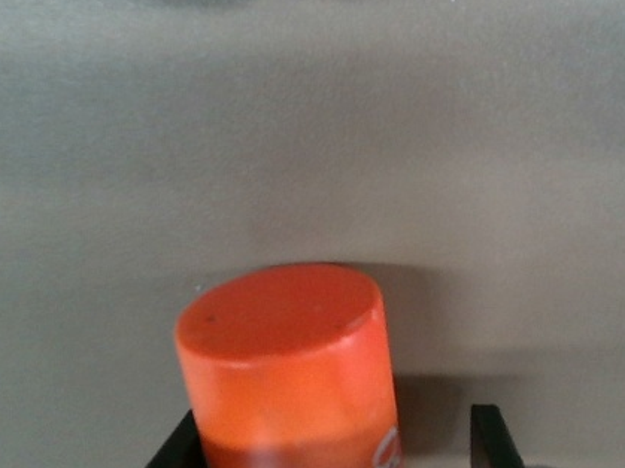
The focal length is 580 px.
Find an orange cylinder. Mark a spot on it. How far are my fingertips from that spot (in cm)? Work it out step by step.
Where the fingertips would meet: pixel (345, 430), depth ≈ 16.4 cm
Orange cylinder: pixel (282, 346), depth ≈ 10.9 cm
Ahead = object depth - fingertip depth = 10.9 - 16.4 = -5.5 cm
Right of the fingertips ≈ -0.8 cm
Down from the fingertips ≈ -3.7 cm
Distance = √(ahead² + right² + down²) = √((-5.5)² + (-0.8)² + (-3.7)²) = 6.7 cm
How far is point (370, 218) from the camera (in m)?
0.144
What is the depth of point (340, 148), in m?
0.138
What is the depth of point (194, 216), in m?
0.146
